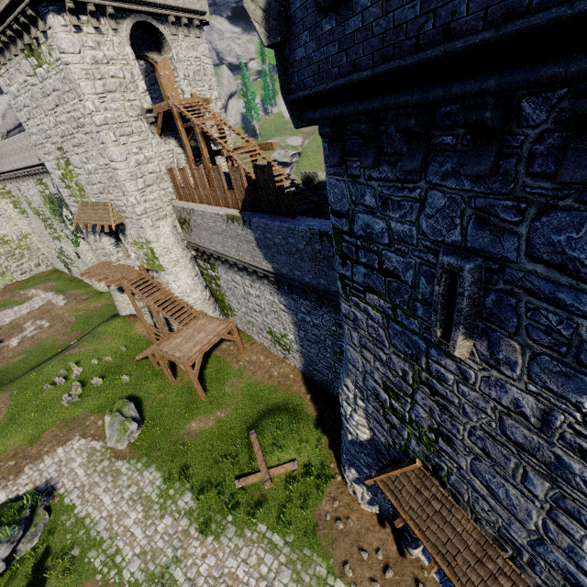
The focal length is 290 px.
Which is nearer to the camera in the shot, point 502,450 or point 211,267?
point 502,450

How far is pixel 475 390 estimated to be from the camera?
5.11m

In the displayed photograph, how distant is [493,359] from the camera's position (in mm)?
4543

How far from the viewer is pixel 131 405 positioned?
1781 cm

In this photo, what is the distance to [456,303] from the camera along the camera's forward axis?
4.54 metres

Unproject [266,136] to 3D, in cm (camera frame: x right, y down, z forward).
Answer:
(-704, -4093, 7638)

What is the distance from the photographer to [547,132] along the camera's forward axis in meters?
2.95

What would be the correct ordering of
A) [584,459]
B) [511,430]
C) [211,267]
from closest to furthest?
[584,459]
[511,430]
[211,267]

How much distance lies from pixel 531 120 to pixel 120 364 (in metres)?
26.4

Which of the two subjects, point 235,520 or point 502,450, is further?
point 235,520

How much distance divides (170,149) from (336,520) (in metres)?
22.3

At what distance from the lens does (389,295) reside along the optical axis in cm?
627

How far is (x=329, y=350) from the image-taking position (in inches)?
580

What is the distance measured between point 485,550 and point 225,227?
1517 cm

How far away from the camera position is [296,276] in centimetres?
1286

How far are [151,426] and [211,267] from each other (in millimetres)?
10850

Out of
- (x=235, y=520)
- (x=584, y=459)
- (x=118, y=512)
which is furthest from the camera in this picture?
(x=118, y=512)

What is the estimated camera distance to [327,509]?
12.3 m

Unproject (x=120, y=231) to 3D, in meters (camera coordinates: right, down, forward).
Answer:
(-12.14, -4.35, 20.61)

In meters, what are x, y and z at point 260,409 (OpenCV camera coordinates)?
(-1.93, 6.70, 16.95)

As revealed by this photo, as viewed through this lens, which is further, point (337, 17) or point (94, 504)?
point (94, 504)

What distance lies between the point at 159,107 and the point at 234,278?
35.6ft

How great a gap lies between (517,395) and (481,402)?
0.79 m
